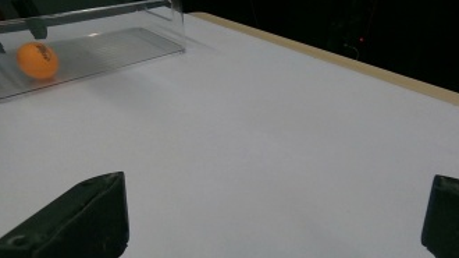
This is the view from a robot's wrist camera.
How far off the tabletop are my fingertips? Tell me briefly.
The drop is 9.3 cm.

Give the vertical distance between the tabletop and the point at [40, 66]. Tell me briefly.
Its height is 2.2 cm.

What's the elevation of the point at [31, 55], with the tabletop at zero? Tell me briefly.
It's 3.6 cm up.

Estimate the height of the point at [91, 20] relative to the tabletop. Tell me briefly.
Its height is 6.2 cm.

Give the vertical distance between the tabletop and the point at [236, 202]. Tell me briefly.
It's 0.0 cm up.

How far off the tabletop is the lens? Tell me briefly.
The camera is at 16.8 cm.

